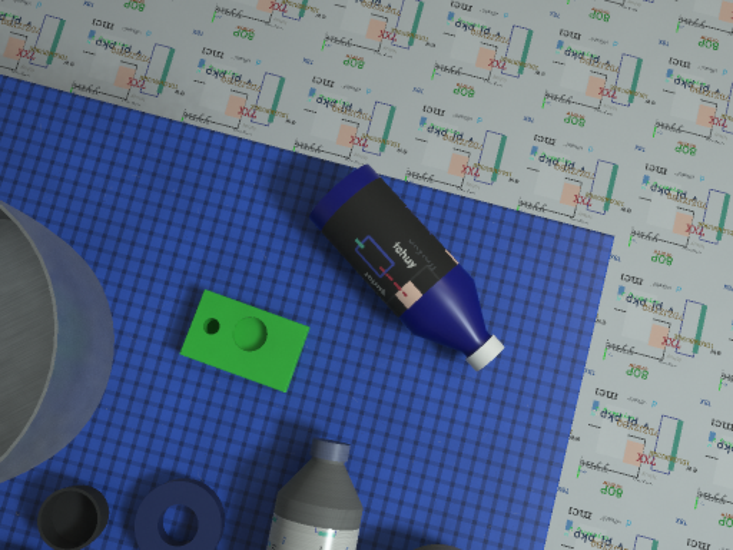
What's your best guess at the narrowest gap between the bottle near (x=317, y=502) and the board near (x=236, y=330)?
approx. 0.044 metres
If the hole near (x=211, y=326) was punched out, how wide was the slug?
approx. 0.013 metres
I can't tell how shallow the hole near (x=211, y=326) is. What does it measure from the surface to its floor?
approx. 0.017 metres
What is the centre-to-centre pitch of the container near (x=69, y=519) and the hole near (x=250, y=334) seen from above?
approx. 0.198 metres
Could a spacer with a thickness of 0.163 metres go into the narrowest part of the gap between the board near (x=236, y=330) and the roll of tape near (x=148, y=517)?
no
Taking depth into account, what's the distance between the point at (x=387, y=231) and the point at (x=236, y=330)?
approx. 0.151 metres
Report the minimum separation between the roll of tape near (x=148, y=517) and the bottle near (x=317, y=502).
approx. 0.041 metres
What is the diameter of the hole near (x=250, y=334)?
approx. 0.028 metres
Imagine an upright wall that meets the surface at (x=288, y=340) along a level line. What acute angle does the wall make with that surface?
approx. 90 degrees
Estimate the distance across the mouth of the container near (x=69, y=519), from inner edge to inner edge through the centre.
approx. 0.044 metres
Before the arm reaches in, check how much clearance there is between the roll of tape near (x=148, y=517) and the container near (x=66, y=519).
approx. 0.024 metres
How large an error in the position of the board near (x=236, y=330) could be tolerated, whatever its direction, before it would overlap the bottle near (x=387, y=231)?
approx. 0.059 metres
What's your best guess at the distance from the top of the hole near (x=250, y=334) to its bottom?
approx. 0.007 metres
